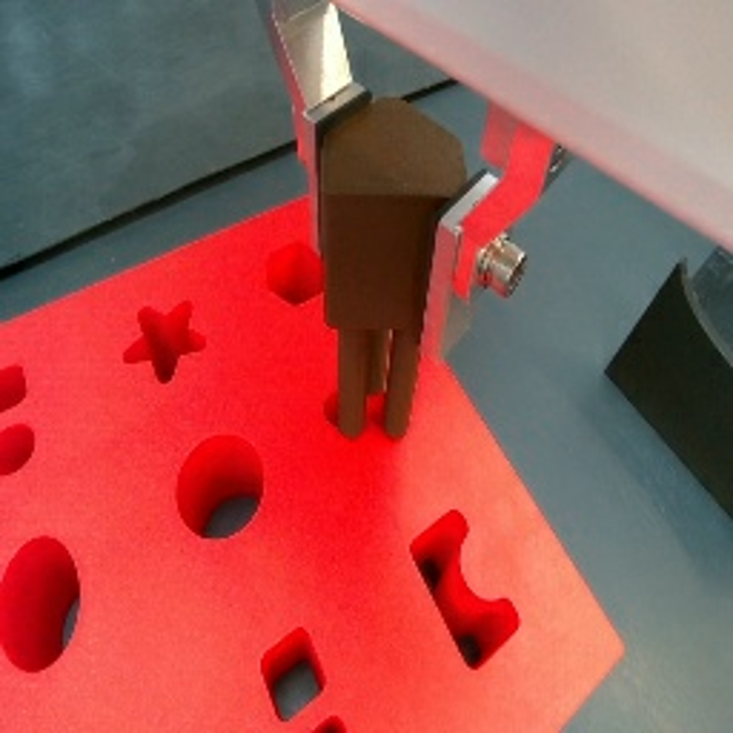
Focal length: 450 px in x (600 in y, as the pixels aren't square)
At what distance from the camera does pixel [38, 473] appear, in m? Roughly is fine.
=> Around 0.18 meters.
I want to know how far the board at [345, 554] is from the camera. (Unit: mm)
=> Around 175 millimeters.
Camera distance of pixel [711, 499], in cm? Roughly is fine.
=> Around 25 centimeters.
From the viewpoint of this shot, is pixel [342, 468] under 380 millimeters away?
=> Yes.
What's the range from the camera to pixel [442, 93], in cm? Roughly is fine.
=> Around 42 centimeters.
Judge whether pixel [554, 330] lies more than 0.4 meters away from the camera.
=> No.
